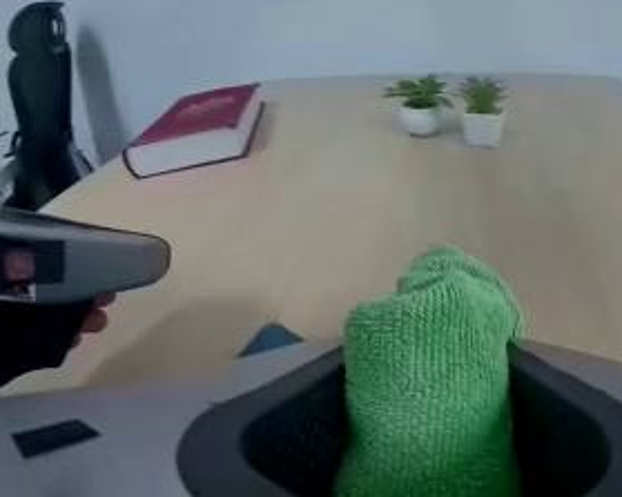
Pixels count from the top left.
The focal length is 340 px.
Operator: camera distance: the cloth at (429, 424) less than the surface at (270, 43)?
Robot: yep
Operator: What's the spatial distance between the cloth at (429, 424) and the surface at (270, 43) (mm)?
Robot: In the real scene, the cloth at (429, 424) and the surface at (270, 43) are separated by 1058 mm, point to point.
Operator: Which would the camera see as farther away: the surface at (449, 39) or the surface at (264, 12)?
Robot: Checking the surface at (449, 39) against the surface at (264, 12), the farther from the camera turns out to be the surface at (264, 12).
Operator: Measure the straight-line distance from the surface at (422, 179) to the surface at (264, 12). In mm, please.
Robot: The distance of the surface at (422, 179) from the surface at (264, 12) is about 836 mm.
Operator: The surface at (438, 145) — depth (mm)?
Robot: In this image, the depth of the surface at (438, 145) is roughly 397 mm.
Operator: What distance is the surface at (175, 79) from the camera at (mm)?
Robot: The range from the camera to the surface at (175, 79) is 1156 mm.
